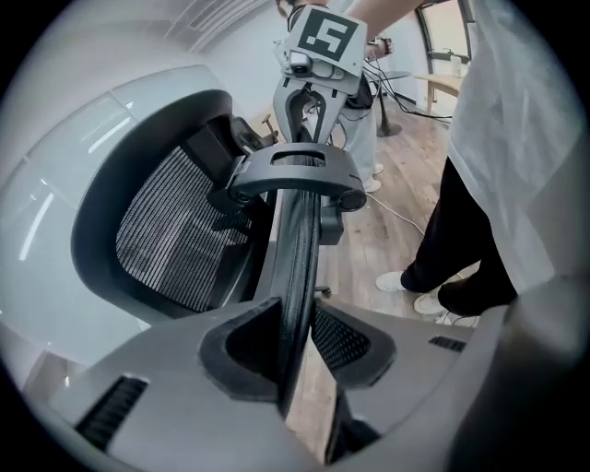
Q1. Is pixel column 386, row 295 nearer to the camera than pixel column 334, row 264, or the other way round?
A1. pixel column 386, row 295

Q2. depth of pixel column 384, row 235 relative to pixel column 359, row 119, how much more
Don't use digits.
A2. ten inches

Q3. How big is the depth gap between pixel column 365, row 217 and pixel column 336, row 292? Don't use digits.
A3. six inches

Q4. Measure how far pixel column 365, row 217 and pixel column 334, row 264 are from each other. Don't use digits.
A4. seventeen inches

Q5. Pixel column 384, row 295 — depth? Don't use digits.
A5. twenty-seven inches

